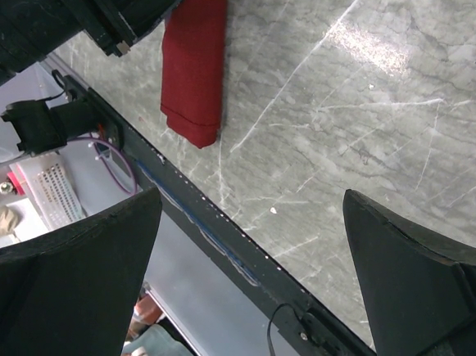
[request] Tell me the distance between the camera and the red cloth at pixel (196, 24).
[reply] approx. 287 millimetres
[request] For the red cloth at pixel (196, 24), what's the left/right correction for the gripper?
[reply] left by 55 millimetres
